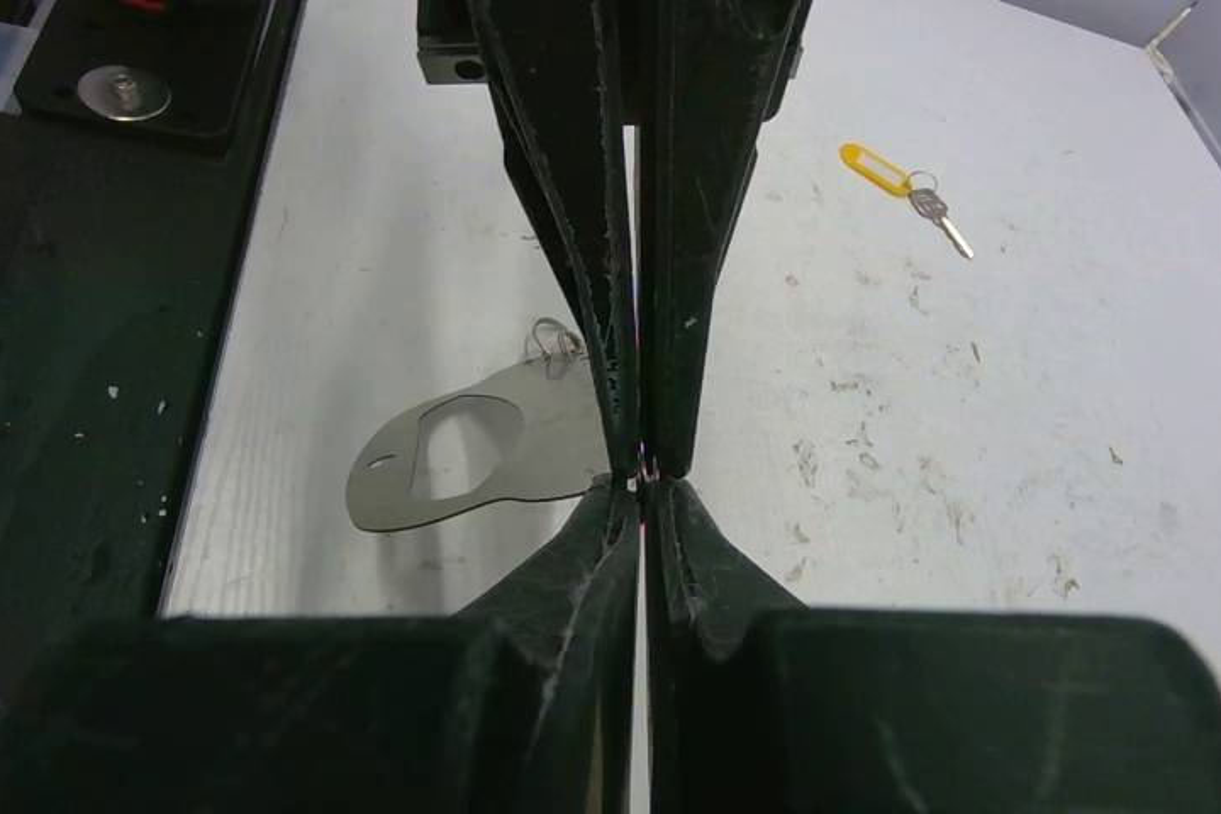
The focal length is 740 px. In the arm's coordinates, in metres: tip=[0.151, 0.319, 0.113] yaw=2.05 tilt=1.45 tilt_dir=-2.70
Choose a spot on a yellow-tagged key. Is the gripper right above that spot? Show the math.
Yellow-tagged key: pixel (879, 170)
Spot straight below the gripper: (641, 495)
Error right in the image: about 0.184 m
Error up in the image: about 0.293 m
Image right, in the arm's axes = (cos(yaw), sin(yaw)) = (cos(2.05), sin(2.05)) = (-0.461, 0.887)
Image up, in the arm's axes = (-sin(yaw), cos(yaw)) = (-0.887, -0.461)
Move = error right * image right + error up * image up = 0.184 * (-0.461, 0.887) + 0.293 * (-0.887, -0.461) = (-0.345, 0.028) m
Target = tip + move = (0.151, 0.319) + (-0.345, 0.028) = (-0.194, 0.347) m
Distance to move = sqrt((-0.345)^2 + 0.028^2) = 0.346 m
Lined up (within 0.02 m)? 0.346 >= 0.02, so no
